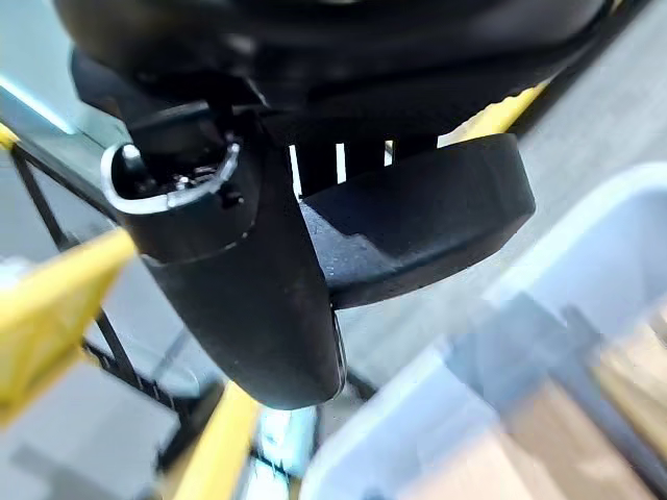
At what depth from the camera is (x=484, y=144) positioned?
8.2 centimetres

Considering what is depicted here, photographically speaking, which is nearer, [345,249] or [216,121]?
[216,121]

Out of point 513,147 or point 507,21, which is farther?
point 513,147

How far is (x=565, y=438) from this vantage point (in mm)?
291

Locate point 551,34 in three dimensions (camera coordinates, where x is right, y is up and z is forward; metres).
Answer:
(0.033, 0.033, 0.046)

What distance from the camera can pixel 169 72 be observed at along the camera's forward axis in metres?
0.049

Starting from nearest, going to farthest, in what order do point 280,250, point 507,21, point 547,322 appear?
point 507,21 → point 280,250 → point 547,322

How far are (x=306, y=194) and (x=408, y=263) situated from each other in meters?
0.051

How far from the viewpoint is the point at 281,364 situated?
0.079 metres

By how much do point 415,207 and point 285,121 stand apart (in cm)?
3.9

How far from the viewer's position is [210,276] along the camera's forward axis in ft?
0.207

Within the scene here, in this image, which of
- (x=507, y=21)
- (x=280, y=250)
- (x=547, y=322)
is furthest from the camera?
(x=547, y=322)

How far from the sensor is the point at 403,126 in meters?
0.065

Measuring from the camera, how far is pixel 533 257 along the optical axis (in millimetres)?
333

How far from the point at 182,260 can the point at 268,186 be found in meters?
0.022

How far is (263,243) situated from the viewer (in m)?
0.063

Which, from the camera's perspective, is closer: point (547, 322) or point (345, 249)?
point (345, 249)

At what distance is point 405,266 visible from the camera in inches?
3.10

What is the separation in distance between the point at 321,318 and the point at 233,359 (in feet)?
0.077

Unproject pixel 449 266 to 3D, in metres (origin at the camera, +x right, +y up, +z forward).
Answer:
(0.031, -0.002, 0.083)

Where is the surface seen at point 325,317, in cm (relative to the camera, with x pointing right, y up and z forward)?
(-0.2, -1.4, 7.9)

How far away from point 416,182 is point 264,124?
4.1 cm

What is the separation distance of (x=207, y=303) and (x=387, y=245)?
0.044 metres
